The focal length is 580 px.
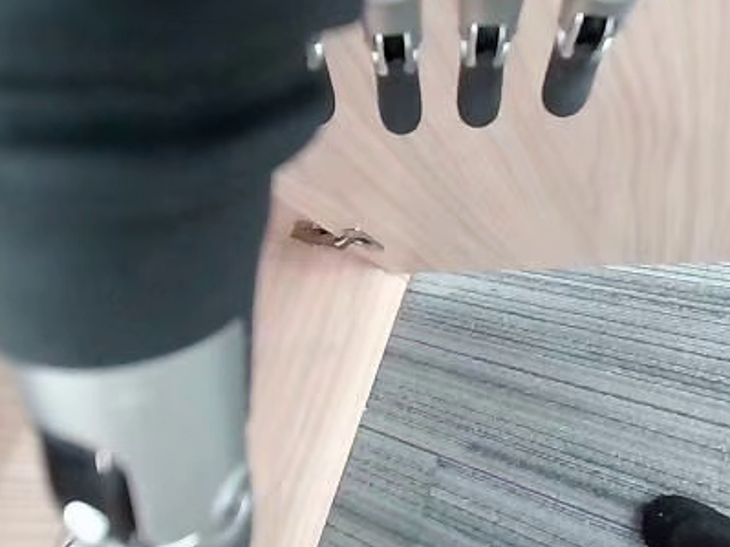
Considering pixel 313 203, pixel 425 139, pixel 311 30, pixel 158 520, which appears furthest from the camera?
pixel 313 203

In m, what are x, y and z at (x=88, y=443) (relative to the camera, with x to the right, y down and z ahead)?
(-0.037, 0.023, 0.078)

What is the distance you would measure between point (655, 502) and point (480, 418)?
0.17 meters

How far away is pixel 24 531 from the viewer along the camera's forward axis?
1.770ft

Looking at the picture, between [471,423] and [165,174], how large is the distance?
57.0 cm

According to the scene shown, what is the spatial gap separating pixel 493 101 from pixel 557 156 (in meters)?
0.19

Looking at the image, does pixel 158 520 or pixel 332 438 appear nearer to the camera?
pixel 158 520

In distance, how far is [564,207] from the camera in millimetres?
437

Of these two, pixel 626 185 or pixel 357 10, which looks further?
pixel 626 185

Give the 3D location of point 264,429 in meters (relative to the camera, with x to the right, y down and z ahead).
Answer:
(-0.094, 0.145, 0.541)

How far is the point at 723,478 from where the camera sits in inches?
19.44

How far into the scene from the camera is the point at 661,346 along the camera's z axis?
546 millimetres

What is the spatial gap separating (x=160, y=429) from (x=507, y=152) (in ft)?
1.05

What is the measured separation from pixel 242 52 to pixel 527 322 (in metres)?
0.58

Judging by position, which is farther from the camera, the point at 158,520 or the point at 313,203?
the point at 313,203

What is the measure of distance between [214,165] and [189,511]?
0.06 meters

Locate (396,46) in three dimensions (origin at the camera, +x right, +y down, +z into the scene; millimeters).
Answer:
(8, -61, 154)

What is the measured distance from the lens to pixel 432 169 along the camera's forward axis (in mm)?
400

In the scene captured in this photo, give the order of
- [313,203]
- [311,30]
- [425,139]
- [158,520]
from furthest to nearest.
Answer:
[313,203], [425,139], [158,520], [311,30]

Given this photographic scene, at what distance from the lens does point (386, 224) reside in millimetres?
523

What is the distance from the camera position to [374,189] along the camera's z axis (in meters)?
0.45

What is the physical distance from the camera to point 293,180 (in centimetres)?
45.4

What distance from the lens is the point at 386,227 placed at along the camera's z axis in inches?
21.04
